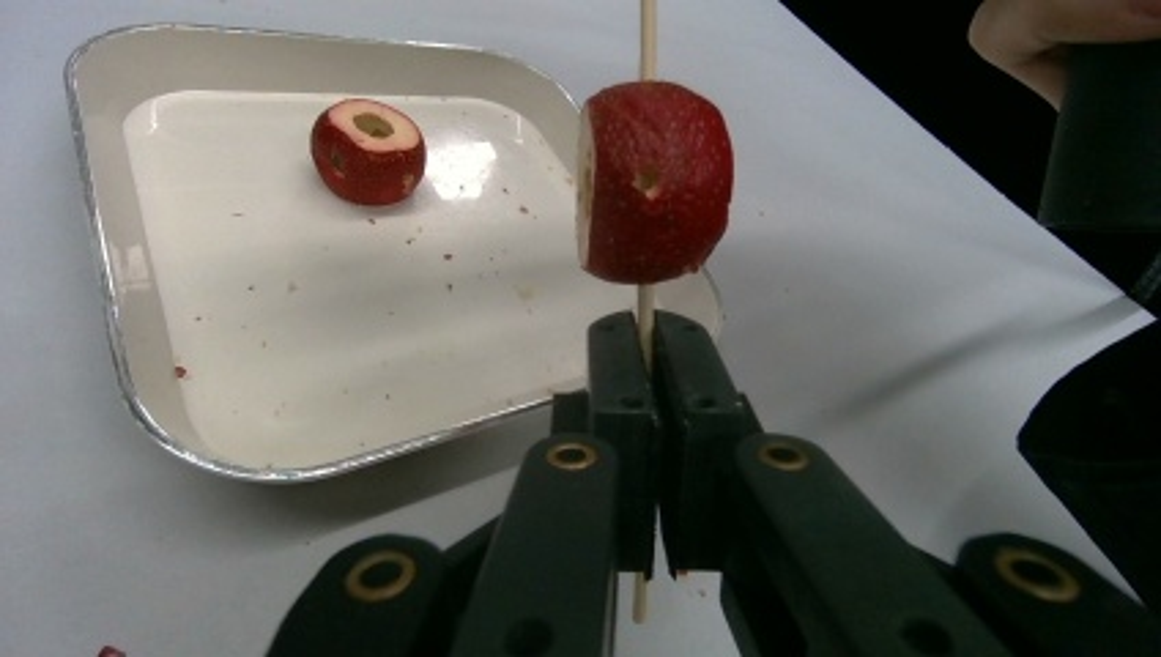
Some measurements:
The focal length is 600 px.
Question: Is the red cored fruit near (368, 149) over 70 mm wide?
Answer: No.

Question: Which is it in the photo: is the red cored fruit near (368, 149) up or down from the white tray near (335, 332)?
Answer: Up.

Question: which way should the red cored fruit near (368, 149) move sideways to be horizontally centered in the image? one word please.
Answer: Right.

